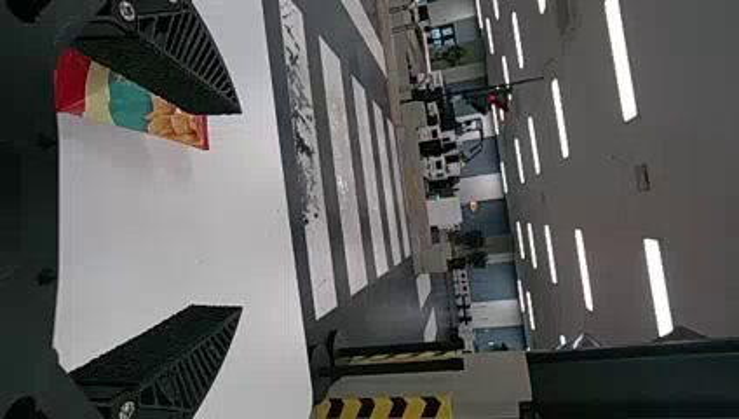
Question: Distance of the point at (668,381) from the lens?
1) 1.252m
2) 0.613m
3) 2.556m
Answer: 1

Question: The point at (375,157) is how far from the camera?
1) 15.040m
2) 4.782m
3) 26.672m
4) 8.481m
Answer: 2

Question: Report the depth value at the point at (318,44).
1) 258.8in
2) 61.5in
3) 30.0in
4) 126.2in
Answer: 4

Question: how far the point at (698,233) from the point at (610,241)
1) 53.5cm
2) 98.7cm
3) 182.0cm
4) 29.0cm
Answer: 3

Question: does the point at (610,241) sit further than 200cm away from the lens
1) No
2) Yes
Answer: 2

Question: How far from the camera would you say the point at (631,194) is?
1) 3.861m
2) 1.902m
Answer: 1

